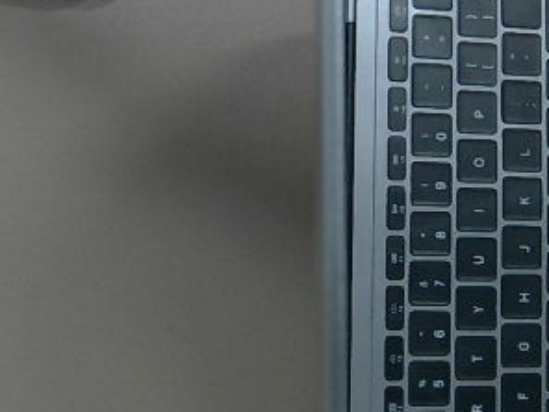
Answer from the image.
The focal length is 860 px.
Question: Estimate how far from the lens the point at 531,138 is.
Answer: Roughly 38.0 cm.

Question: Please tell me the depth of the point at 51,331 as seen from the camera.
Answer: Roughly 41.1 cm.

Question: Is the point at 110,97 less than 90 cm out from the lens? (yes/no)
Answer: Yes.

Question: Give me the range from the camera to the point at 75,128.
Answer: Roughly 41.9 cm.

Question: Give the depth of the point at 518,2 relative to the camera.
Answer: Roughly 38.8 cm.

